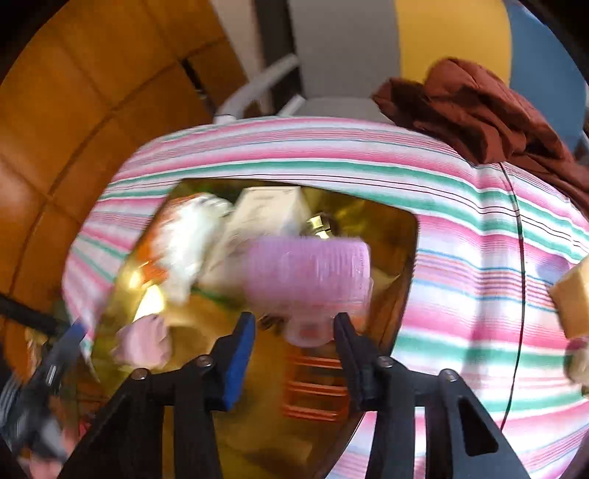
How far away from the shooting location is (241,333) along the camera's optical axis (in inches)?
3.81

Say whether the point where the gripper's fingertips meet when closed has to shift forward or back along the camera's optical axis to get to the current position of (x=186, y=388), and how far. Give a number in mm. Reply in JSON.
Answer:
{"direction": "back", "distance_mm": 68}

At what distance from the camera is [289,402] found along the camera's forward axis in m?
0.164

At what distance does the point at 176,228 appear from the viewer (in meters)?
0.195

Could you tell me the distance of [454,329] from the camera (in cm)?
15.5

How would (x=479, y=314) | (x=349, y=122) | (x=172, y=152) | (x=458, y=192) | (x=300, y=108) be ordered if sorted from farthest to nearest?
(x=300, y=108)
(x=172, y=152)
(x=349, y=122)
(x=458, y=192)
(x=479, y=314)

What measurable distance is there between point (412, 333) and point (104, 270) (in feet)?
1.605

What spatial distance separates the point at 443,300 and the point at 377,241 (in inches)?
3.34

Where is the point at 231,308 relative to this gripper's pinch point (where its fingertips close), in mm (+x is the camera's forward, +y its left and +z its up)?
(89, 63, -17)

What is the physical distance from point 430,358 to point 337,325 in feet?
0.381

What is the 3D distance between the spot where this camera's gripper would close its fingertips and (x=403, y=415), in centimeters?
8.7

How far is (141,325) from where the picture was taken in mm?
191

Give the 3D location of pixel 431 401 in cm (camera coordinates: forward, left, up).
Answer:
(6.1, -5.3, -5.6)

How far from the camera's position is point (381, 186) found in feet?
0.788

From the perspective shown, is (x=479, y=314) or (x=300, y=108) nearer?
(x=479, y=314)

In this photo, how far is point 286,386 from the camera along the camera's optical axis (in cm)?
17.2

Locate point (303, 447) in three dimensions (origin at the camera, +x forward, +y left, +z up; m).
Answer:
(0.143, -0.009, -0.165)

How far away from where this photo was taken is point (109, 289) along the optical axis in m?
0.295

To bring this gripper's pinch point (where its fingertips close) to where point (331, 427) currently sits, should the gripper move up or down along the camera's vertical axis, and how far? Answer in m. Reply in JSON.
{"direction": "down", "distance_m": 0.107}

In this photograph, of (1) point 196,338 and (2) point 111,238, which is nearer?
(1) point 196,338

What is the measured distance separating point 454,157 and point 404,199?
12.4cm

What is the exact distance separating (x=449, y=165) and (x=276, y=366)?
31.1 cm

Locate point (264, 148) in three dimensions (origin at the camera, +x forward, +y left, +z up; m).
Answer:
(0.326, 0.046, 0.168)

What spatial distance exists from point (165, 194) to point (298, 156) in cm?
24.6

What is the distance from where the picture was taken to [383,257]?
199mm

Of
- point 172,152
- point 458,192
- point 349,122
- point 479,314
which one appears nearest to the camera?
point 479,314

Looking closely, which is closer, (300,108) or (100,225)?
(100,225)
